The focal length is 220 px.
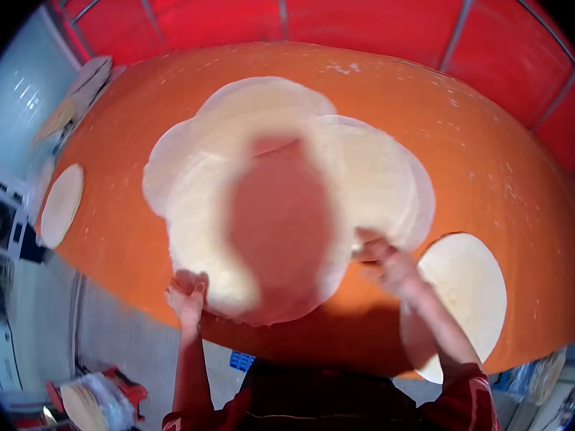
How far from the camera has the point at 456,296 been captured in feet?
1.27

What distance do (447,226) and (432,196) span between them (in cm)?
8.9

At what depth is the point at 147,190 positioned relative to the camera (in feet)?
1.84

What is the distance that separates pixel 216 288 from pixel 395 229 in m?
0.42

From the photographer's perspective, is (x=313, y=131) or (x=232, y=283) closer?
(x=232, y=283)

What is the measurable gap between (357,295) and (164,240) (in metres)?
0.48

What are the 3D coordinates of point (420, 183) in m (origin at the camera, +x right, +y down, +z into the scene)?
(0.351, -0.091, 0.505)

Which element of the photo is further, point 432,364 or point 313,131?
point 313,131

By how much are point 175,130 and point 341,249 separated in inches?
24.55

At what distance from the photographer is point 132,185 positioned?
575mm

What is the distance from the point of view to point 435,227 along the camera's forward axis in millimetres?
463

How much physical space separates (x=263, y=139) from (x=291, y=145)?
81 mm

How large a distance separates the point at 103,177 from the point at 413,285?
99.3cm

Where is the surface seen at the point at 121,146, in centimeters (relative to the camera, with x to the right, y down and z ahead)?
(-66.3, -29.4, 67.0)

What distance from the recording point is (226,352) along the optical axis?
1141mm

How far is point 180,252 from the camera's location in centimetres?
48.2

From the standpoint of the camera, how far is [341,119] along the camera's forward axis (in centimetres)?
58.2

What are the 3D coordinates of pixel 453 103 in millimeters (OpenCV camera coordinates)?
(684, -486, 637)

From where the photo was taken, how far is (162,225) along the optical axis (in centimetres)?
51.2

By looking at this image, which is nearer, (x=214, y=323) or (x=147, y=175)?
(x=214, y=323)

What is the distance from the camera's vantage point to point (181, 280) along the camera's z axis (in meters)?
0.45
